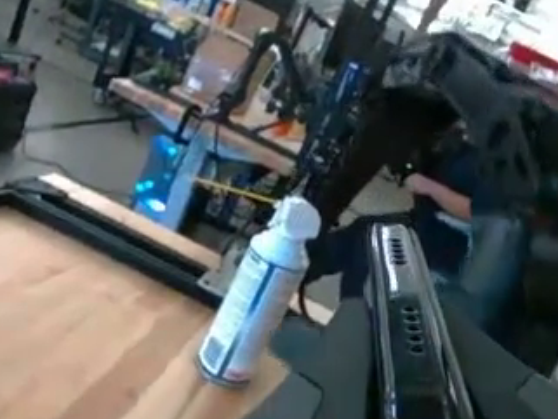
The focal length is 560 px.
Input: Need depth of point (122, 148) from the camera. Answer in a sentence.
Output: From where the picture was taken, point (122, 148) is about 419.2 centimeters away.
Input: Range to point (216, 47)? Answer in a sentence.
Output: Point (216, 47) is at a depth of 269.5 centimeters.
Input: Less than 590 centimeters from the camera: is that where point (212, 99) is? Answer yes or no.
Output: yes
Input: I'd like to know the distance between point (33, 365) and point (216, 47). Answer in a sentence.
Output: Between point (33, 365) and point (216, 47), the distance is 234.0 centimeters.
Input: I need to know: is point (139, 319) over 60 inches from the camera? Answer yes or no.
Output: no
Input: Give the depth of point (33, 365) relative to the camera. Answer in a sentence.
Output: The camera sees point (33, 365) at a depth of 53.3 centimeters.
